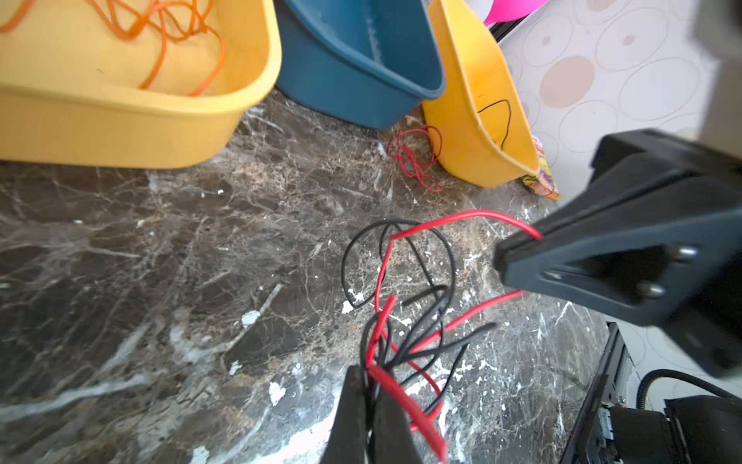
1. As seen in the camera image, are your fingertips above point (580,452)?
Yes.
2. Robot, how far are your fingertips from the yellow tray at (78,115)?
12.8 centimetres.
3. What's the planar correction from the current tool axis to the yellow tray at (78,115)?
Left: 9.3 centimetres and up: 8.2 centimetres.
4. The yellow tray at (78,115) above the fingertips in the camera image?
Yes.
